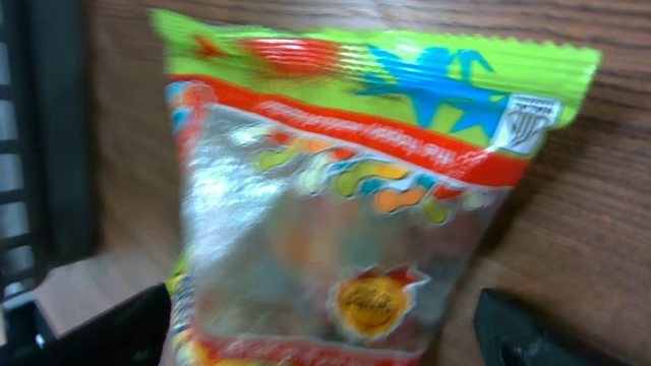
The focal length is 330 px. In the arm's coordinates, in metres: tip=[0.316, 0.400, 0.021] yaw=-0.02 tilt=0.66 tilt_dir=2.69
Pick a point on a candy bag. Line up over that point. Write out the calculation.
Candy bag: at (360, 135)
Spot straight below the gripper: (327, 298)
Error right in the picture ≈ 0.010 m
Error up in the picture ≈ 0.048 m
Picture right, in the arm's axes = (cos(yaw), sin(yaw)) = (cos(-0.02), sin(-0.02)) = (1.000, -0.020)
Picture up, in the arm's axes = (-sin(yaw), cos(yaw)) = (0.020, 1.000)
Move = error right × picture right + error up × picture up = 0.010 × (1.000, -0.020) + 0.048 × (0.020, 1.000) = (0.011, 0.048) m
Target = tip + move = (0.316, 0.400) + (0.011, 0.048) = (0.327, 0.448) m
Distance to move = √(0.011² + 0.048²) = 0.049 m
Lined up already (within 0.02 m)? 0.049 ≥ 0.02, so no
